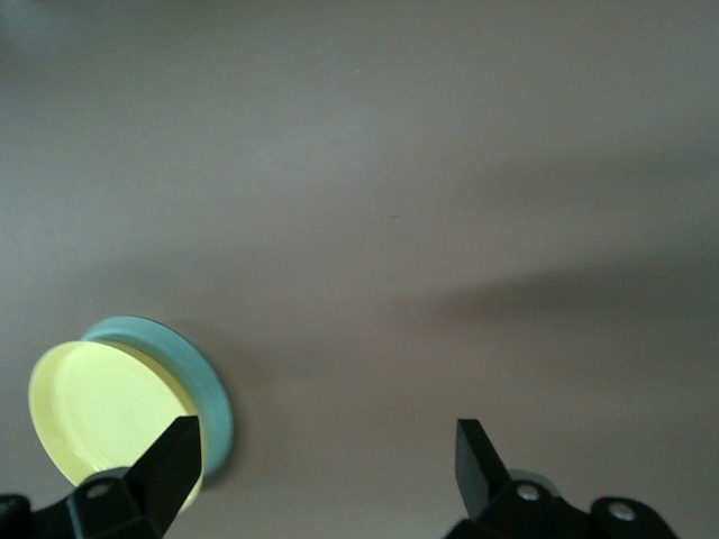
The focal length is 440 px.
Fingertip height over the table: 6.6 inches
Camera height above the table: 11.8 inches
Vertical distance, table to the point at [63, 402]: 0.8 inches
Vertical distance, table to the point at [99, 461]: 0.7 inches
